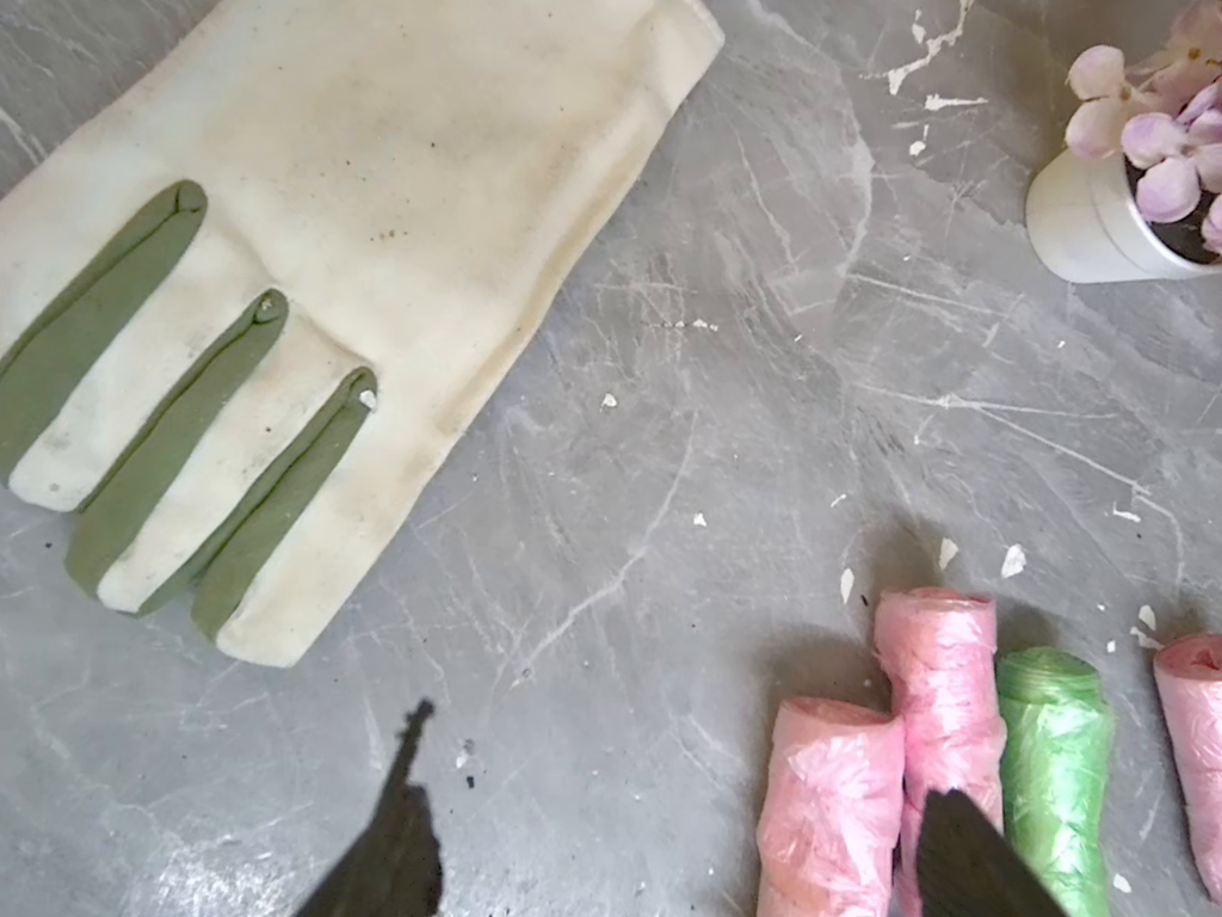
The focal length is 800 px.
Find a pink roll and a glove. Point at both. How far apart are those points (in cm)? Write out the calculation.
Pink roll: at (832, 788), depth ≈ 24.8 cm
Glove: at (244, 306), depth ≈ 23.8 cm
Difference in the image plane ≈ 22.4 cm
Depth difference = 24.8 - 23.8 = 1.0 cm
Straight-line distance = sqrt(difference in the image plane^2 + depth difference^2) = sqrt(22.4^2 + 1.0^2) = 22.4 cm
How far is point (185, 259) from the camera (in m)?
0.235
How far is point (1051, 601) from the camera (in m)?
0.312
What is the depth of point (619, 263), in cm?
28.1
